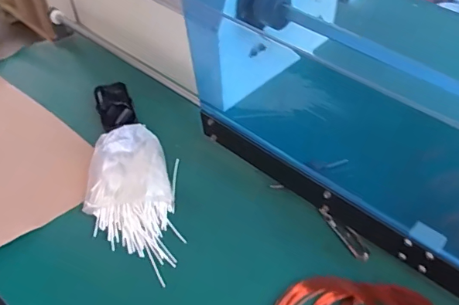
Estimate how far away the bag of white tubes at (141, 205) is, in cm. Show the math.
Endpoints: (141, 123), (161, 286)
Physical span ≈ 21.3 cm
Span in pixels = √((161 - 141)² + (286 - 123)²) = 164 px
Focal length ≈ 440 px
Distance = focal length · physical span / span in pixels = 440 · 21.3 / 164 = 57.1 cm
